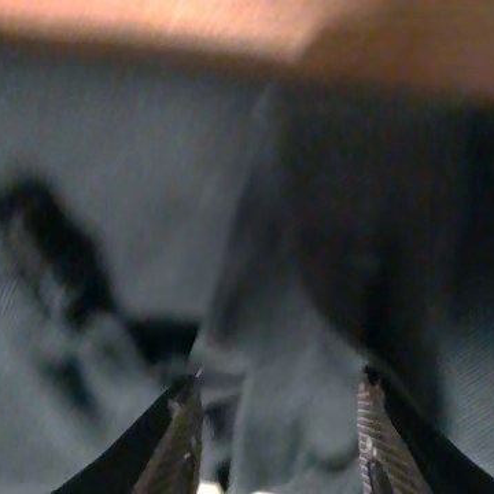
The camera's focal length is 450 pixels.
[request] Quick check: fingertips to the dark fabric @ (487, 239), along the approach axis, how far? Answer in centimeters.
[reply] 2.4
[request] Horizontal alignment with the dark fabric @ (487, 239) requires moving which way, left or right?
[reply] right
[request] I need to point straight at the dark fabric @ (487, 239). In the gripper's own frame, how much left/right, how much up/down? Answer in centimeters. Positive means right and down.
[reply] (4.9, -2.9)
